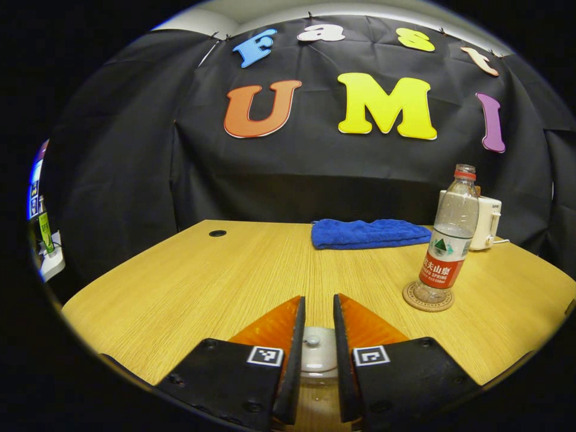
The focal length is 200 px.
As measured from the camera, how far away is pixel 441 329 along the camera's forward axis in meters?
0.136

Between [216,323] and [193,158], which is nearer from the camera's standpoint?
[216,323]

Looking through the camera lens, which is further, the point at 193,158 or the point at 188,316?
the point at 193,158

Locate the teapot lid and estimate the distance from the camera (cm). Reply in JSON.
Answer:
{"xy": [317, 354], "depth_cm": 7.6}

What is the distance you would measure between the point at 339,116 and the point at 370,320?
644 millimetres

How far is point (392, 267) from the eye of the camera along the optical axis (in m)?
0.317

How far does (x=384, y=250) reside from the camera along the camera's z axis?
0.399 metres

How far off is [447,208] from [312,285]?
0.235 metres

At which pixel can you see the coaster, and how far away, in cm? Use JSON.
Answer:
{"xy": [426, 307], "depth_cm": 18.2}

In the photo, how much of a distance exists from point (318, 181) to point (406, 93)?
0.494m

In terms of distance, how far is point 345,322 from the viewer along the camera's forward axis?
92 mm

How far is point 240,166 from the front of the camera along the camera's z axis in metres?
0.655

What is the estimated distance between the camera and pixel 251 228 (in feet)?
2.002

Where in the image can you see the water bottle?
(450, 240)

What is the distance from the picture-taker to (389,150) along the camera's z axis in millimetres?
510

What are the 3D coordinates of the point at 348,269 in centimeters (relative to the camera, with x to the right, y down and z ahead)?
(11.1, 11.4, 33.3)

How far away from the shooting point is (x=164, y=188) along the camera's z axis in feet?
2.319

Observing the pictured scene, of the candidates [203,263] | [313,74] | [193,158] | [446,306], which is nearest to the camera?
[446,306]

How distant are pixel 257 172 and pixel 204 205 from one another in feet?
0.966

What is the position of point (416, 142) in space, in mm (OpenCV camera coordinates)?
(400, -277, 474)
